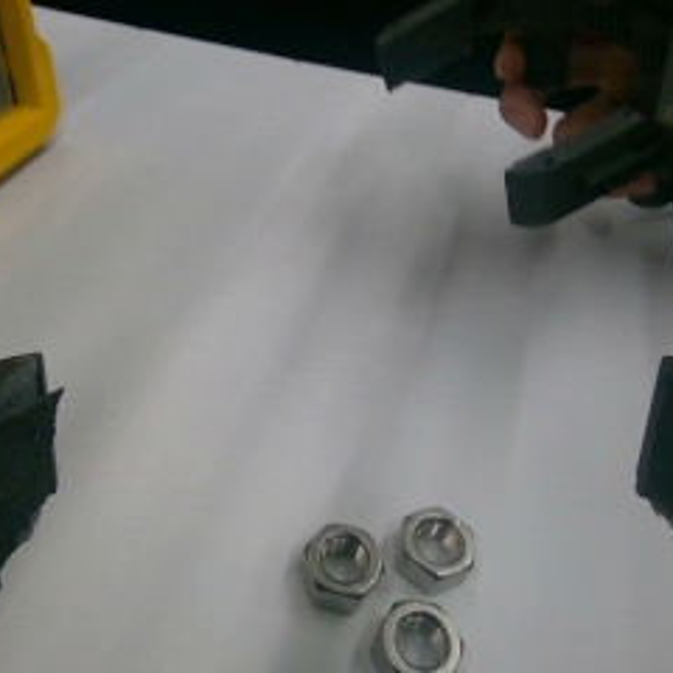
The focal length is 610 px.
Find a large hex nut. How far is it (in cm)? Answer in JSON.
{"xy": [416, 646], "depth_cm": 16.1}
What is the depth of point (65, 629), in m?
0.164
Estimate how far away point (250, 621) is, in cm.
17.0
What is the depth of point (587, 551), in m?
0.193
